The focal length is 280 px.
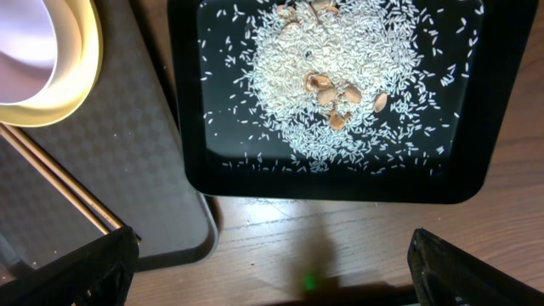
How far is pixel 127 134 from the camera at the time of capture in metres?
0.293

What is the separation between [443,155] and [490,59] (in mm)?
94

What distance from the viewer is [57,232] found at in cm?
34.6

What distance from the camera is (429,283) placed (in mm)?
81

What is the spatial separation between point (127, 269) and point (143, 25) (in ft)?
0.781

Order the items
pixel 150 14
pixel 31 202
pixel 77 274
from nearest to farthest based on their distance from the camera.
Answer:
1. pixel 77 274
2. pixel 150 14
3. pixel 31 202

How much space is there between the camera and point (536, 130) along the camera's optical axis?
0.858 ft

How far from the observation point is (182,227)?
0.329 metres

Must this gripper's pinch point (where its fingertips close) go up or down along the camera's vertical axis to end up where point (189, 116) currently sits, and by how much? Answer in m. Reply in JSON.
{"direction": "up", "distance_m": 0.069}

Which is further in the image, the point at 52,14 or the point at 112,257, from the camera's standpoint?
the point at 52,14

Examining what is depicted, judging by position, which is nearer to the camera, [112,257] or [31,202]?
[112,257]

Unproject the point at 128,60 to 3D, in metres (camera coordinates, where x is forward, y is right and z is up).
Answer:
(0.266, -0.137, 0.088)

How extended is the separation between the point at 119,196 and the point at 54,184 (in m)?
0.075

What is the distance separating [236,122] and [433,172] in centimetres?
20.8

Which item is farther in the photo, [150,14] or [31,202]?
[31,202]

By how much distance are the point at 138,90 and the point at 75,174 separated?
13.4 cm

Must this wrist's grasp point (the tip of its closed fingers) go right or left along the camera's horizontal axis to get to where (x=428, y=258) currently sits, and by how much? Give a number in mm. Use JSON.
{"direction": "right", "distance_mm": 48}

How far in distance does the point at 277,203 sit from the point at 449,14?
240mm

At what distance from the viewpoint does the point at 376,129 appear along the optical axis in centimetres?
27.0

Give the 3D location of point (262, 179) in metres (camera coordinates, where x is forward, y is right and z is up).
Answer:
(0.297, -0.008, -0.030)

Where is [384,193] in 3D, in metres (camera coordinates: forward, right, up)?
(0.275, 0.115, -0.042)

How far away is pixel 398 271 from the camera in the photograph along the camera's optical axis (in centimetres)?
33.1

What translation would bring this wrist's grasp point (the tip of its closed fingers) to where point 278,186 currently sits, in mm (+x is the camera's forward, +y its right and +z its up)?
(195, 10, -2)

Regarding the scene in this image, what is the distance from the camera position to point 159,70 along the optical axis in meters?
0.269

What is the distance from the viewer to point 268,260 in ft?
1.117

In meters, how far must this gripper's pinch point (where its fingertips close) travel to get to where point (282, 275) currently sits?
0.281

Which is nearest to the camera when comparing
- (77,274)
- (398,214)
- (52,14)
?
(77,274)
